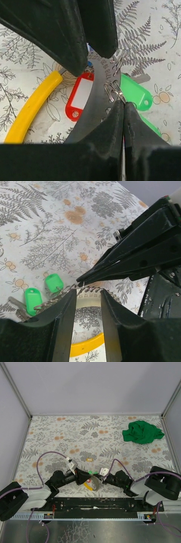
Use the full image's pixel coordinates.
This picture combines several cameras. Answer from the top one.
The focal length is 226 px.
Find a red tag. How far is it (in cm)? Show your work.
Position in the image: (80, 95)
Edge pixels: (69, 119), (89, 71)
Span in pixels = sqrt((89 - 69)^2 + (119 - 71)^2) = 52 px
Real span: about 5.1 cm
Depth = focal length * real span / span in pixels = 226 * 5.1 / 52 = 22.2 cm
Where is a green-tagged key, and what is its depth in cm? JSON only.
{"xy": [134, 91], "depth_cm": 22.3}
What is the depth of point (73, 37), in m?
0.109
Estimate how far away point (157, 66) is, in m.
0.255
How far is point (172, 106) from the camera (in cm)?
23.4
